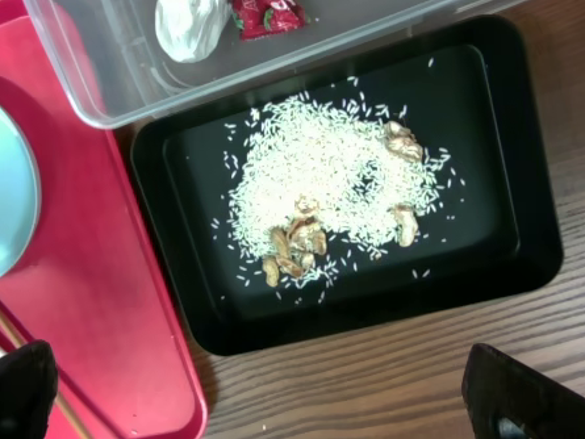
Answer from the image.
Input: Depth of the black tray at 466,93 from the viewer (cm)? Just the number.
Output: 31
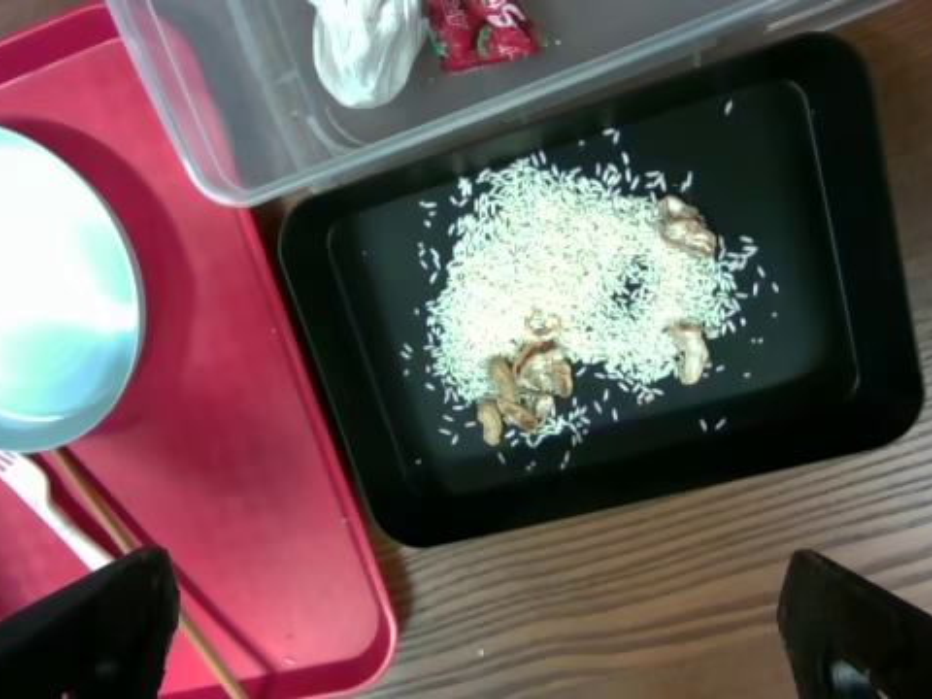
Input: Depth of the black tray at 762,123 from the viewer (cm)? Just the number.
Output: 30
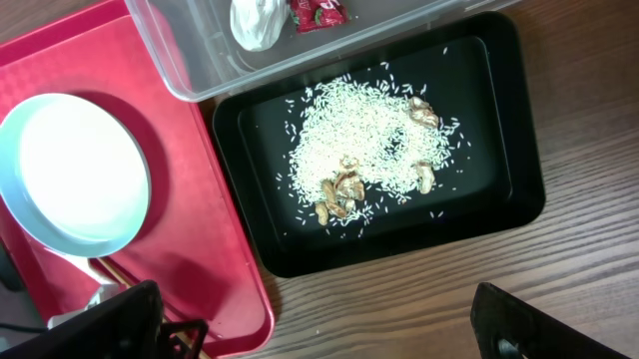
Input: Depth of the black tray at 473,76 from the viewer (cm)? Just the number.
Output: 30
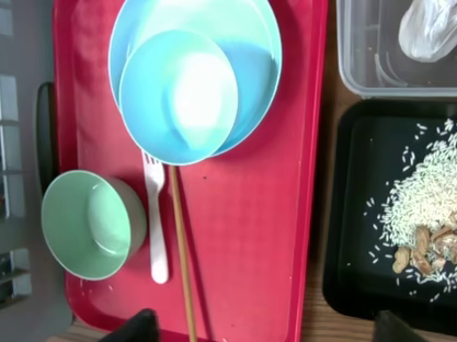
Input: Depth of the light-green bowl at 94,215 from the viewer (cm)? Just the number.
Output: 42
